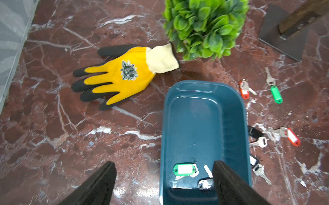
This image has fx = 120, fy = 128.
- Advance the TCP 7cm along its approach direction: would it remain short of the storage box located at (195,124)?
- Yes.
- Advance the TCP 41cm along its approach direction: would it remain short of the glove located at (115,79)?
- No.
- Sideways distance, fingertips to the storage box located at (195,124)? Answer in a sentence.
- With respect to the gripper tips, the lateral displacement of the storage box located at (195,124) is 3.1in to the right.
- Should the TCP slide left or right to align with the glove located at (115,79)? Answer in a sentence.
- Relative to the gripper, the glove located at (115,79) is on the left.
